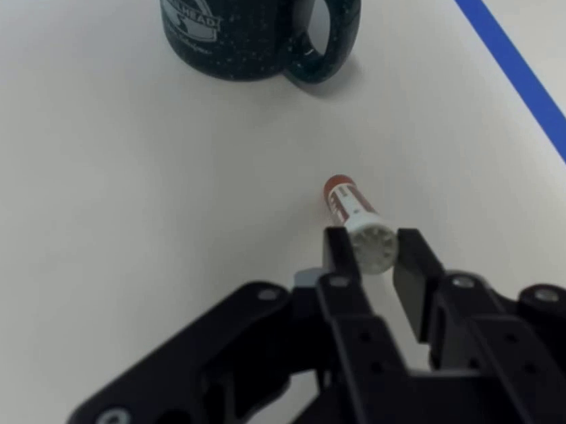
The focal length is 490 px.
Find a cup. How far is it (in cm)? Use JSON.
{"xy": [236, 3], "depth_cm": 25.1}
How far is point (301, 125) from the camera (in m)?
0.30
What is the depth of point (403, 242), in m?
0.16
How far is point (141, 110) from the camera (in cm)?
29.1
